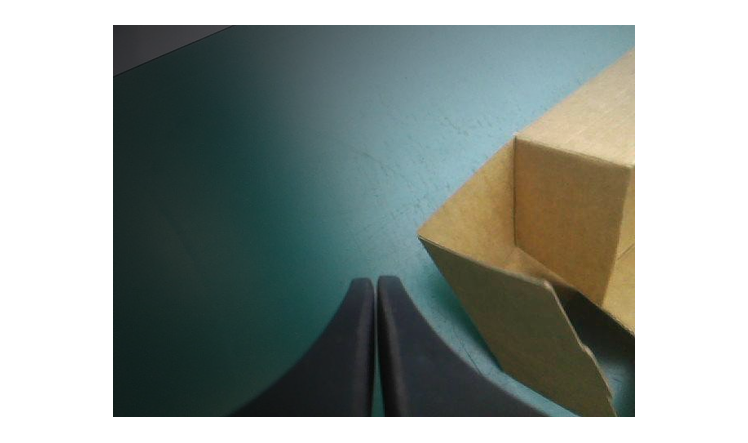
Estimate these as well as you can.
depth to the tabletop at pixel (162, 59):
52 centimetres
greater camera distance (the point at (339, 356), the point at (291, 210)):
The point at (291, 210)
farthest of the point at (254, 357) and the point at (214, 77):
The point at (214, 77)
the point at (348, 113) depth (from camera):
47 centimetres
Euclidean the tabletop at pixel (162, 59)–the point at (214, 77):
8 centimetres
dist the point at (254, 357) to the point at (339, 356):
35 centimetres
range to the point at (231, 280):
41 centimetres
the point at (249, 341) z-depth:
39 centimetres
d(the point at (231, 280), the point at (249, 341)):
6 centimetres
